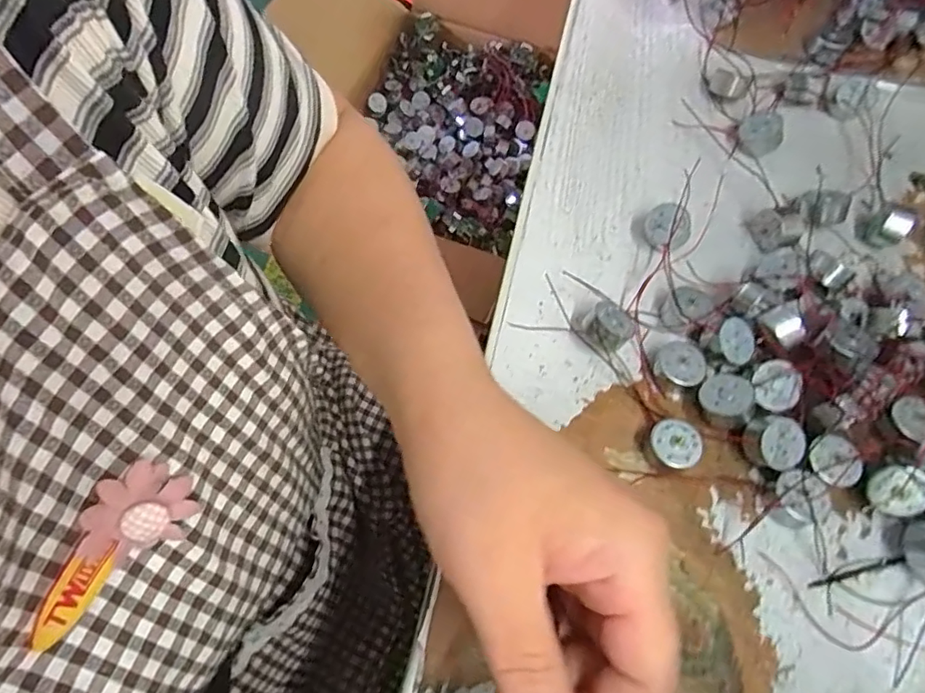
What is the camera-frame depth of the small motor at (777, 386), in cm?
27.5
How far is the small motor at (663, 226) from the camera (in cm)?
32.1
